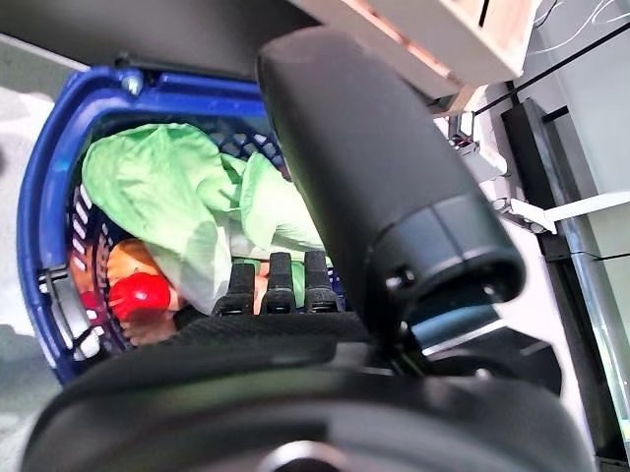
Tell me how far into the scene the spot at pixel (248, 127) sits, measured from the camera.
32.0 cm
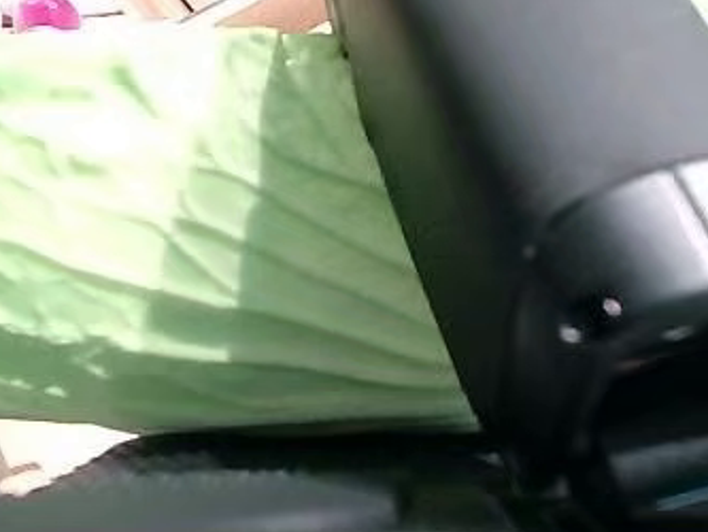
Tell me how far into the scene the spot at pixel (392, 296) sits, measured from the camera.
7.1 cm
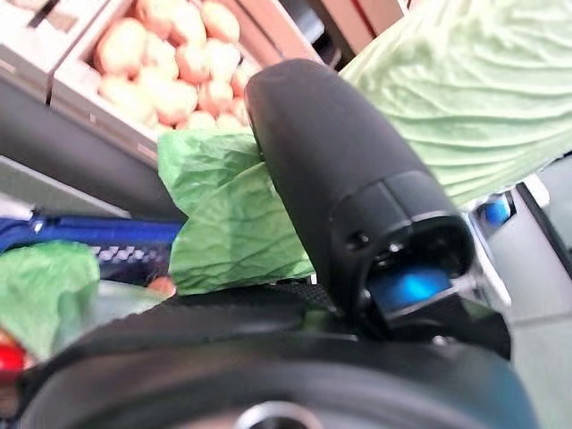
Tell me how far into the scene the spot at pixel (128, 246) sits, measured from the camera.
43.7 cm
